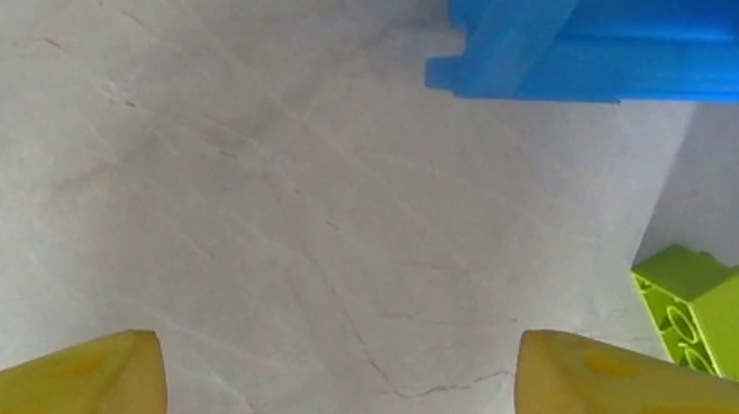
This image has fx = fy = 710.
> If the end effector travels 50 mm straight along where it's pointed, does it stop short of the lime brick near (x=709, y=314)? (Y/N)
Y
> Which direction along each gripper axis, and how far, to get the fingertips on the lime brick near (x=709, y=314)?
Go 4.3 in to the right, 2.9 in down and 3.5 in forward.
